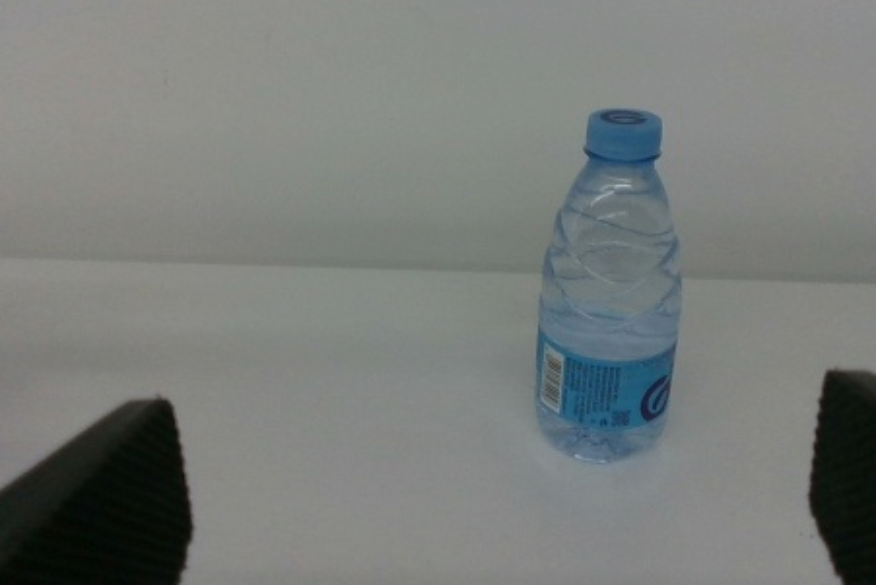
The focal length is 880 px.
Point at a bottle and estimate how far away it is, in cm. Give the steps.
Location: (610, 300)
Opposite edges: (542, 279), (681, 292)
Apparent size = √((681 - 542)² + (292 - 279)²) = 140 px
Physical size ≈ 6.2 cm
Depth = focal length · physical size / apparent size = 880 · 6.2 / 140 = 39.0 cm
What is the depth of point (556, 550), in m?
0.382
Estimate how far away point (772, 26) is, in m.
0.589
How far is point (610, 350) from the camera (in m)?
0.377
